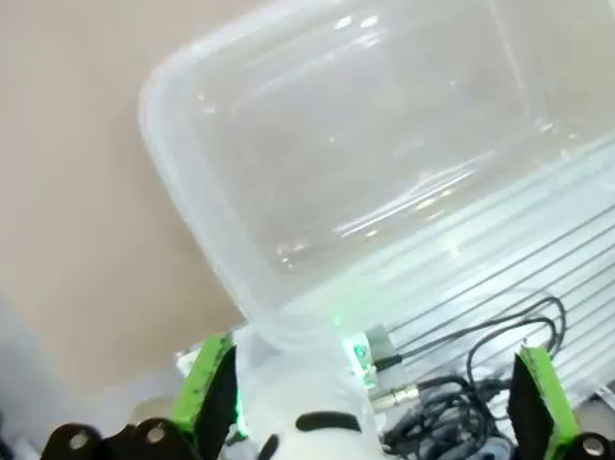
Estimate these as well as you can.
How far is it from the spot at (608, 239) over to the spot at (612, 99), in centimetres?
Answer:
about 35.8 cm
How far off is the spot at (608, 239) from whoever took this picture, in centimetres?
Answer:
about 63.6 cm
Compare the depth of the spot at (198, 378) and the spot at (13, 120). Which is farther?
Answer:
the spot at (13, 120)
